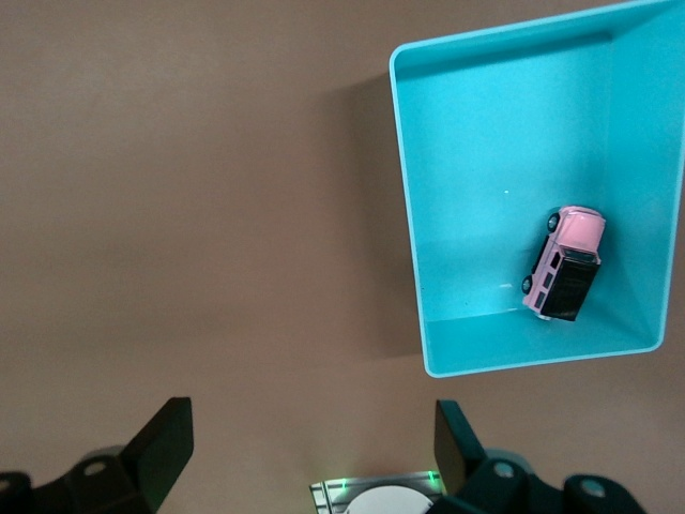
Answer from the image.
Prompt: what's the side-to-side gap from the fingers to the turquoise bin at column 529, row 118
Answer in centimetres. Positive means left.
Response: -19.9

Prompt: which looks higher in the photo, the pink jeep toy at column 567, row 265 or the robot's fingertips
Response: the pink jeep toy at column 567, row 265

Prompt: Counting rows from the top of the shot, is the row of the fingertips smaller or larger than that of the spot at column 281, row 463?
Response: smaller

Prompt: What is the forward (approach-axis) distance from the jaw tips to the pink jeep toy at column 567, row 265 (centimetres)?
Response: 24.6

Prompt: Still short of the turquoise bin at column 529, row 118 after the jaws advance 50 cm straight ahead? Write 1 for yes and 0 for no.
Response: 0

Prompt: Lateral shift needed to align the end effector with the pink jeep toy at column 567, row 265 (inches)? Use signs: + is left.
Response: -9.2

